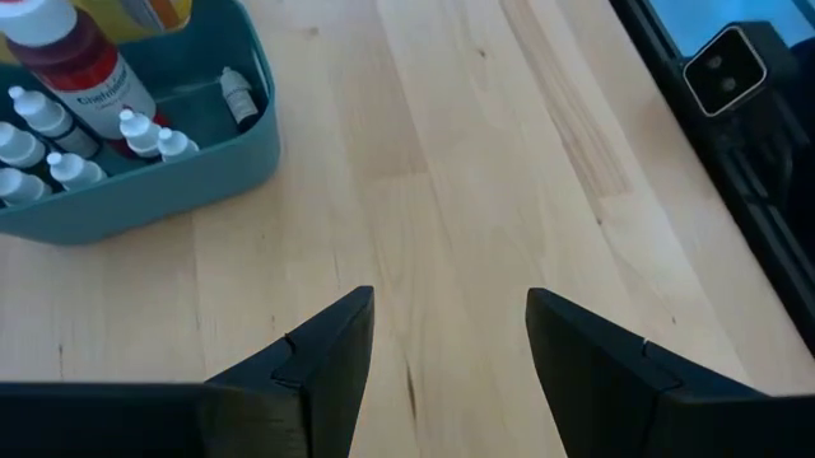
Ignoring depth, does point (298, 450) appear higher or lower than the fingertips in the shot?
lower
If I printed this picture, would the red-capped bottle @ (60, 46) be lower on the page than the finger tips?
no
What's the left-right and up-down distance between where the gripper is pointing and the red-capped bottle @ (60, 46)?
left: 157 mm / up: 70 mm
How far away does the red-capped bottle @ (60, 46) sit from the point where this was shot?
171 mm
